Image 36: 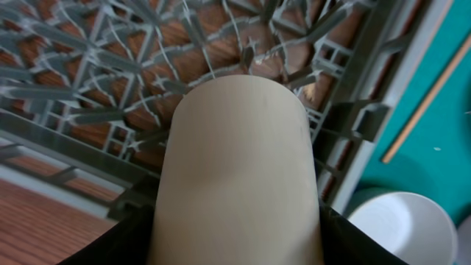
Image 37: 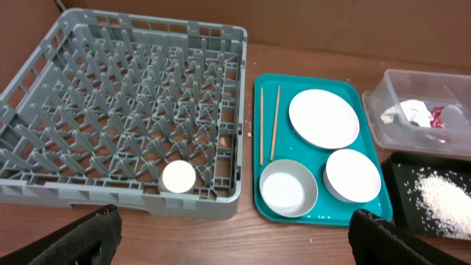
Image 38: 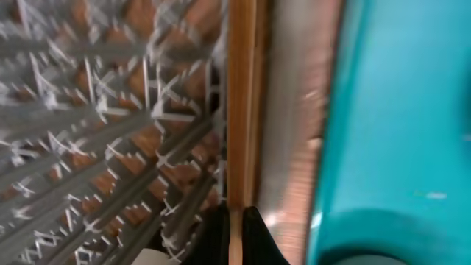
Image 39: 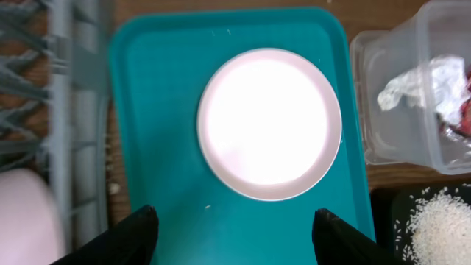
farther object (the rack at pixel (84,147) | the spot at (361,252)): the rack at pixel (84,147)
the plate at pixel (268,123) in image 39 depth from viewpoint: 30.6 cm
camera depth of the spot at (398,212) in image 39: 35.1 cm
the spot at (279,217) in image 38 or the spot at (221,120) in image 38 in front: the spot at (221,120) in image 38
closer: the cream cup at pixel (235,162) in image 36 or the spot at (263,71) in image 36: the cream cup at pixel (235,162) in image 36
